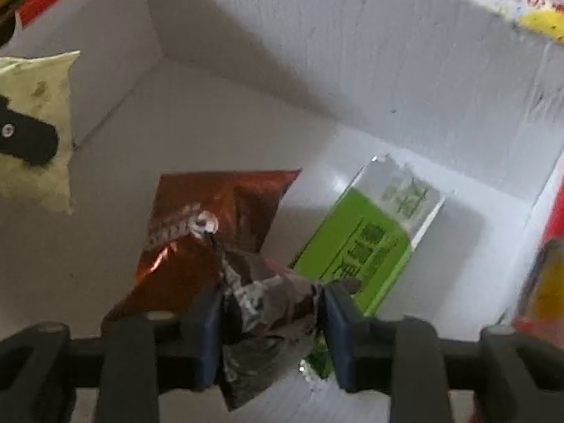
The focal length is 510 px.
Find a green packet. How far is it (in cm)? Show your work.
Position in the image: (372, 230)
Endpoints: (333, 207), (410, 256)
Apparent size = sqrt((410 - 333)^2 + (256 - 207)^2) = 91 px
True size: about 4.5 cm
Distance from the camera = focal length * true size / apparent size = 510 * 4.5 / 91 = 25.2 cm
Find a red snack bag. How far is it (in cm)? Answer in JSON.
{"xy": [231, 205], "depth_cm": 22.6}
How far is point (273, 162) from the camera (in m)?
0.30
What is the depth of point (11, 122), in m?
0.16
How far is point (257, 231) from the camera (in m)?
0.24
